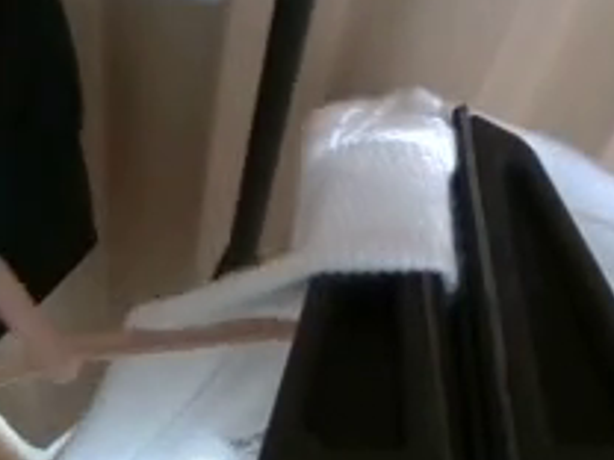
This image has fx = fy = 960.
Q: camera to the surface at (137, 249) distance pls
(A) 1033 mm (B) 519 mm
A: A
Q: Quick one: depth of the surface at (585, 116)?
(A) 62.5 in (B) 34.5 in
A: B
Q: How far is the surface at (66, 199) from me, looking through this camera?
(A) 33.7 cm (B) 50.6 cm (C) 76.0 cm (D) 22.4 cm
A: C
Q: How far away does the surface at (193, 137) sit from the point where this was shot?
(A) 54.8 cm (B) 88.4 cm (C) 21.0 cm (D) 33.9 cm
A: B
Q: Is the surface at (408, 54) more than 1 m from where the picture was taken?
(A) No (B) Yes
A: A
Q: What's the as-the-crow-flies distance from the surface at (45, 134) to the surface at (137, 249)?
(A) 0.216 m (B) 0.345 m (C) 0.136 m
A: B
